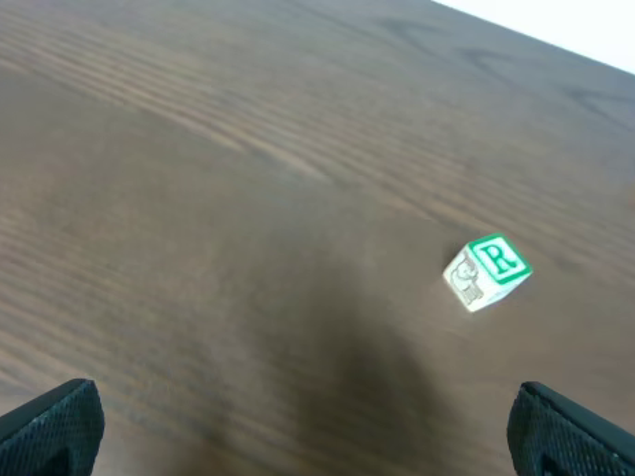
the block at (488, 268) offset from gripper (L/R): right 103 millimeters
distance from camera to the block at (488, 268): 245 millimeters
